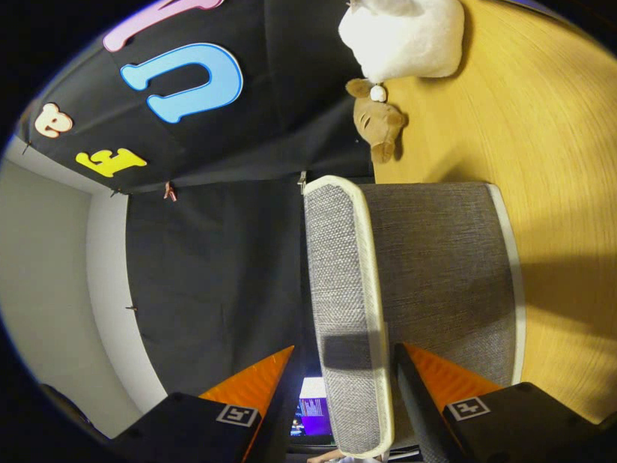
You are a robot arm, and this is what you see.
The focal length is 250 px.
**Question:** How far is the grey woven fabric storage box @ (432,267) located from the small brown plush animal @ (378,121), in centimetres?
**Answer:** 36.1

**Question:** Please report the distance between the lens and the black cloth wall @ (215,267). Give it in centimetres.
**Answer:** 113.1

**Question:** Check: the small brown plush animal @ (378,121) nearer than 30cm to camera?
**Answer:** No

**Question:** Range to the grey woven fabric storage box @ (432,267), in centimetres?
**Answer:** 14.7

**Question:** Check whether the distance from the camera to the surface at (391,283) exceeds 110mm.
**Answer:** Yes

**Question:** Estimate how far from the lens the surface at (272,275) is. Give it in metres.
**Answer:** 1.072

